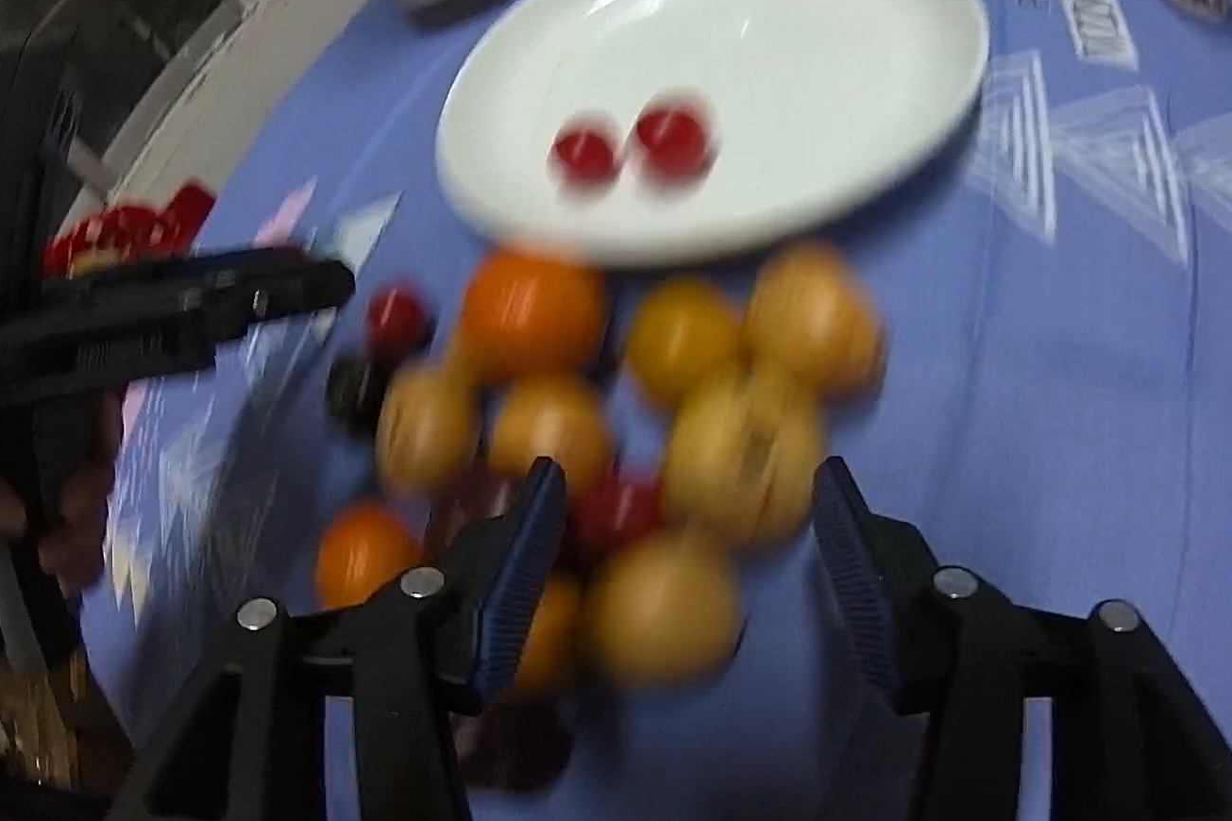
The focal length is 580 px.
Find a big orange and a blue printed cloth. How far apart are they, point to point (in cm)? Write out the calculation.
Big orange: at (531, 313), depth ≈ 17.0 cm
Blue printed cloth: at (1165, 300), depth ≈ 15.7 cm
Gap in the image plane ≈ 22.0 cm
Depth gap = 17.0 - 15.7 = 1.3 cm
Total distance = sqrt(gap in the image plane^2 + depth gap^2) = sqrt(22.0^2 + 1.3^2) = 22.0 cm
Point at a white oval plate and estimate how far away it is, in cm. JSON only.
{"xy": [829, 41], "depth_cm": 25.1}
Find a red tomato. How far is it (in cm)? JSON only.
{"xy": [582, 147], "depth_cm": 22.4}
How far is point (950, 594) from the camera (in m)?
0.07
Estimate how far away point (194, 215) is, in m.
0.70
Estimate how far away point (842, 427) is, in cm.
17.5
